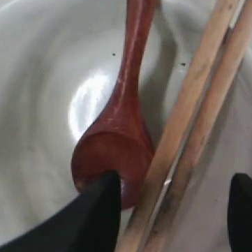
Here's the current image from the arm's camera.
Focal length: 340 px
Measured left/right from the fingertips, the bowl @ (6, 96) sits 69 mm left.
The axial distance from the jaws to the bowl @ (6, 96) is 40 mm.
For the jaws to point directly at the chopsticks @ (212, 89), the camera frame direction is up.
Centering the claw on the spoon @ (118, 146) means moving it 22 mm left and 6 mm up.
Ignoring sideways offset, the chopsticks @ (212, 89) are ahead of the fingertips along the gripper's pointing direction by 18 mm.
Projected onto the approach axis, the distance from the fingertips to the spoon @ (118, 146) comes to 36 mm.
